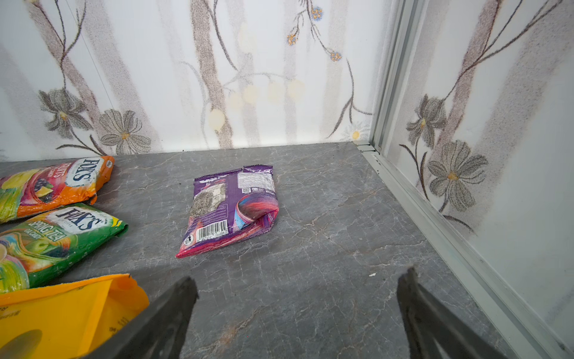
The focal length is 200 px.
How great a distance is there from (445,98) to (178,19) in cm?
48.4

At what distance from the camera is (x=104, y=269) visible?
0.23 metres

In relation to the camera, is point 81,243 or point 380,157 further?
point 380,157

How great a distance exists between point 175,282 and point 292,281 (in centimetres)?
12.9

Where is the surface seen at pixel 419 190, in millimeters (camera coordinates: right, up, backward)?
(243, -29, -384)

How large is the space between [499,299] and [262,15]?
528mm

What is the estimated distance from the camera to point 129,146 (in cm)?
47.2

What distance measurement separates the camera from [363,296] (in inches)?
8.40

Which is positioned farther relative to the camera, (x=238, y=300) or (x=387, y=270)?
(x=387, y=270)

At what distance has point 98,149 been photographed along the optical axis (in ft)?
1.52

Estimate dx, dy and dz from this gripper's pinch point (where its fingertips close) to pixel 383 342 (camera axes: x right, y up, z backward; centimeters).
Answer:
(8.2, -9.1, -8.7)

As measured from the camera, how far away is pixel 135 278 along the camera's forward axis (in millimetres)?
227

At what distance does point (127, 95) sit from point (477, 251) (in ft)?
2.21

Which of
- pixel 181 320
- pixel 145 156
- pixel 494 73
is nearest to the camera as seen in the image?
pixel 181 320

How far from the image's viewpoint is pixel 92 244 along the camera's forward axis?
0.765 feet

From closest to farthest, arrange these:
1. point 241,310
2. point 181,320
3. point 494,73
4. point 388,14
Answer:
point 181,320
point 241,310
point 494,73
point 388,14

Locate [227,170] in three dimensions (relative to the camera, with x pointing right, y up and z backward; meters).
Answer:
(-0.126, 0.008, -0.396)

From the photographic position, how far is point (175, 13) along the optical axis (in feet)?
1.21

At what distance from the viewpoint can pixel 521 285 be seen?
0.795 feet

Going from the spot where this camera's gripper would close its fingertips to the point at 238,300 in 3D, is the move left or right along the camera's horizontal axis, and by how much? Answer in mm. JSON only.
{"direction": "left", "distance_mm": 56}

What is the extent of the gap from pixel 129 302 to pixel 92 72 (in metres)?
0.45

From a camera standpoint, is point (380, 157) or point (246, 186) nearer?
point (246, 186)

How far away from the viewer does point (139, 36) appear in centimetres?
37.7

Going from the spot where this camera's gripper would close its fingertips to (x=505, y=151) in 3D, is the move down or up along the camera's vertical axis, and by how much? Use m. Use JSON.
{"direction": "up", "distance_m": 0.077}

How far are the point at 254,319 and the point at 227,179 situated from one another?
0.19 meters

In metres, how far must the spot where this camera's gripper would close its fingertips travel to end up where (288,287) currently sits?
0.14

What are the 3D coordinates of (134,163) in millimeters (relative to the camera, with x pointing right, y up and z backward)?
(-322, 21, -414)
